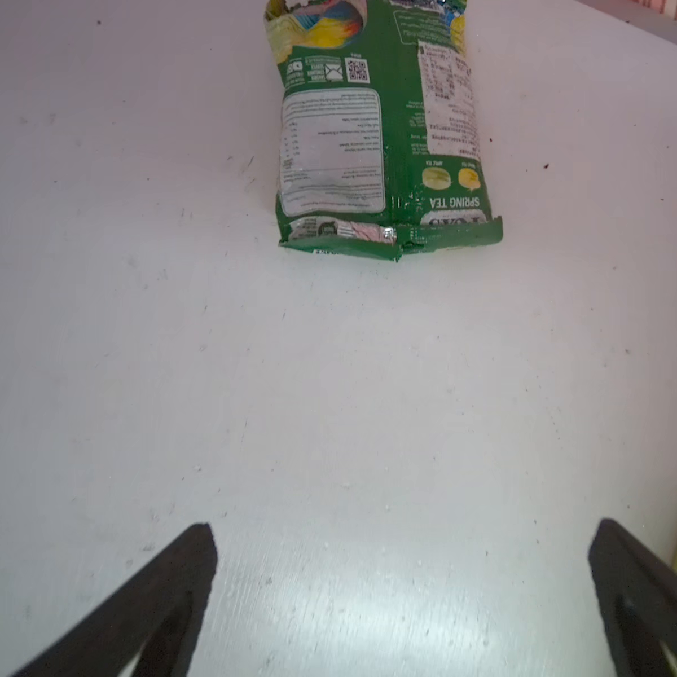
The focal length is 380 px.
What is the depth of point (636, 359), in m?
0.27
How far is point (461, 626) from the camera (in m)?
0.24
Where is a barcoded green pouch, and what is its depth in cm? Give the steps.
Position in the image: (383, 187)
Edges: (282, 133), (475, 121)
Size in the image = √((475 - 282)² + (133 - 121)²) = 193 px
Real size ≈ 11.2 cm
Depth = focal length × real size / size in the image = 380 × 11.2 / 193 = 22.1 cm
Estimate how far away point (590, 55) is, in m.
0.27
